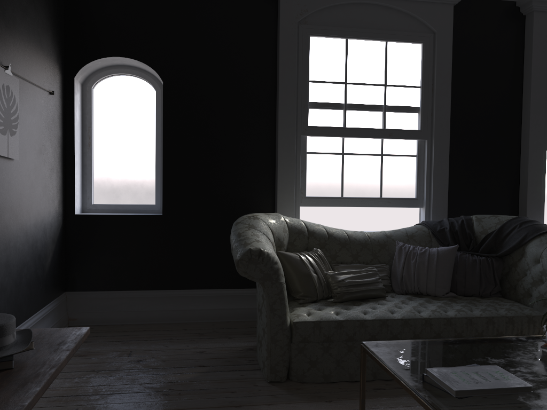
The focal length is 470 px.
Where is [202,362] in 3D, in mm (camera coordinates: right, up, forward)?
(-544, -1139, 3637)

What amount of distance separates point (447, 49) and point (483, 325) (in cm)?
296

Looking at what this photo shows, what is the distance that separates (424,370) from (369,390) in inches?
50.4

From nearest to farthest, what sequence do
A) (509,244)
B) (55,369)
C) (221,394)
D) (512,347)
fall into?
1. (55,369)
2. (512,347)
3. (221,394)
4. (509,244)

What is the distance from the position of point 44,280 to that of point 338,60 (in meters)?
3.46

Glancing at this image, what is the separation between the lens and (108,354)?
3.80 m

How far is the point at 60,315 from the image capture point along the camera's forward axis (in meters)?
4.37

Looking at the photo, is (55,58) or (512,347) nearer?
(512,347)

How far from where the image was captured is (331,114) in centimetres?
486

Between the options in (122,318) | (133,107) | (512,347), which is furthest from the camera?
(133,107)

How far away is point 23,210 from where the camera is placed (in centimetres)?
349

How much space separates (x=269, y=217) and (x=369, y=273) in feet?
3.15

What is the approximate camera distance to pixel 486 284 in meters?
4.06

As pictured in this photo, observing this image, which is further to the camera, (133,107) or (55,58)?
(133,107)

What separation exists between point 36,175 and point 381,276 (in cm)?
297

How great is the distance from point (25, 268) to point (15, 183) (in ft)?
2.16

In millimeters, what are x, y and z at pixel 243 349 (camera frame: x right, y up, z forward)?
(-247, -1131, 3951)

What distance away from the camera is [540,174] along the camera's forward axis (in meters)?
5.20

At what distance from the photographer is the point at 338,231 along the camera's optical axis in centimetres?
442

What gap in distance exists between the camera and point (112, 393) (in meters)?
3.07

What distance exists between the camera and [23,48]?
3457mm

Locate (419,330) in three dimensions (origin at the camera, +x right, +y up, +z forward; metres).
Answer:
(1.05, -0.83, 3.41)

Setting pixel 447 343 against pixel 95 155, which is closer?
pixel 447 343
